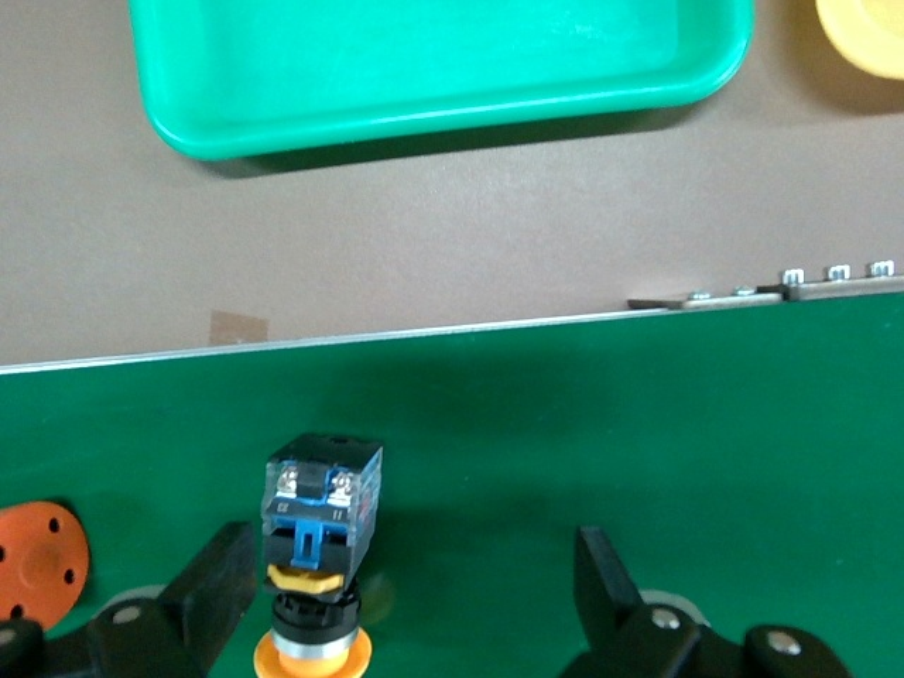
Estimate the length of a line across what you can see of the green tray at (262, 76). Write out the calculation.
True size: about 24.2 cm
Opposite edges: (140, 79), (726, 79)
Size in the image = 726 - 140 = 586 px
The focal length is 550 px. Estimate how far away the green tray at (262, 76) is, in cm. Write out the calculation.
Distance from the camera = focal length * true size / size in the image = 550 * 24.2 / 586 = 22.7 cm
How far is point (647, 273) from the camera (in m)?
0.246
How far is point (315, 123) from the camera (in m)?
0.231
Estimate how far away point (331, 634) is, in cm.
16.3
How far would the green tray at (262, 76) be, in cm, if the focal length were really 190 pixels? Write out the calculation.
Distance from the camera = focal length * true size / size in the image = 190 * 24.2 / 586 = 7.8 cm
